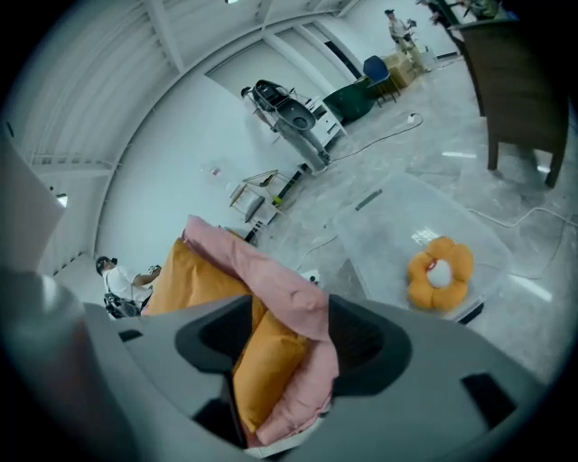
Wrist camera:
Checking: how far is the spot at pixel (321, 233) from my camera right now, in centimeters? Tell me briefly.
Depth: 114 cm.

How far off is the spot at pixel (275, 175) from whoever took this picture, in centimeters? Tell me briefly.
Roughly 183 cm from the viewpoint.

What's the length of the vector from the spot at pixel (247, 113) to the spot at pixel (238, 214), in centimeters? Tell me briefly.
Straight line: 166 cm.

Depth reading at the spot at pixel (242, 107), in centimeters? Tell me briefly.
Roughly 166 cm from the viewpoint.

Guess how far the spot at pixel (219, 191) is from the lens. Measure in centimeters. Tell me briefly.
Looks like 195 cm.

